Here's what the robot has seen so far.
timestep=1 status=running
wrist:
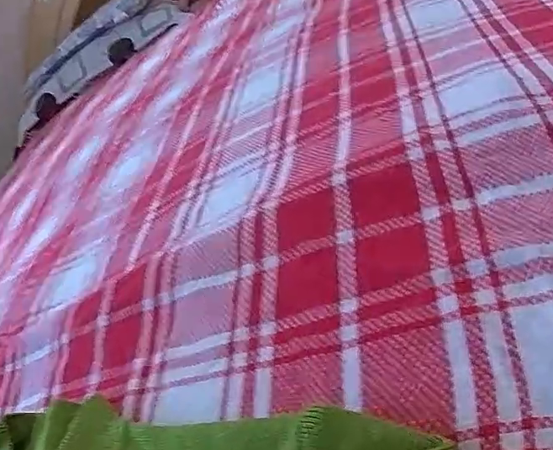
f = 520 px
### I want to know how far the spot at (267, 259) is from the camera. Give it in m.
0.259 meters

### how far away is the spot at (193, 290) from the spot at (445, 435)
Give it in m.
0.168 meters

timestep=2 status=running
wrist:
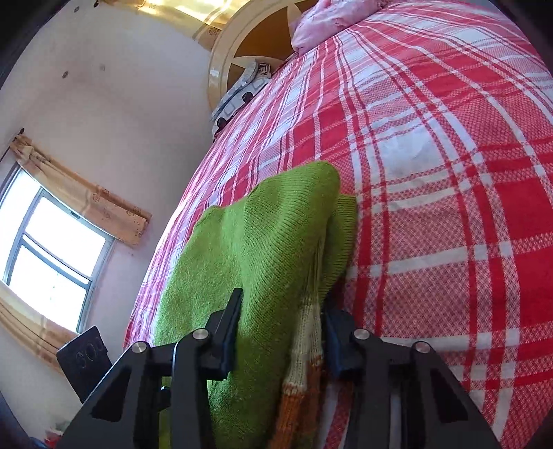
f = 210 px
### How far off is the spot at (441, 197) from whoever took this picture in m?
0.083 meters

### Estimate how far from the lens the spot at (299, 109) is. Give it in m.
0.300 meters

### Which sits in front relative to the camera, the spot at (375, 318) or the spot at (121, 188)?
the spot at (375, 318)

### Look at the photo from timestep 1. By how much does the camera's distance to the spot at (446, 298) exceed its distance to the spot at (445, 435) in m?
0.038 meters

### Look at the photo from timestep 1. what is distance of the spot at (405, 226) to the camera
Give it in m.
0.222 meters

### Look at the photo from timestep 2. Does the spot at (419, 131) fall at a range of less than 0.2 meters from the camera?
yes

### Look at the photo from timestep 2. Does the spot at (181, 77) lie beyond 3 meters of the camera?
no

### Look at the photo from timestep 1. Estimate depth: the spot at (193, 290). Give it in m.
0.278 meters

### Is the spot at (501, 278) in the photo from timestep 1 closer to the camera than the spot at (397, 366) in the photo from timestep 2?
no

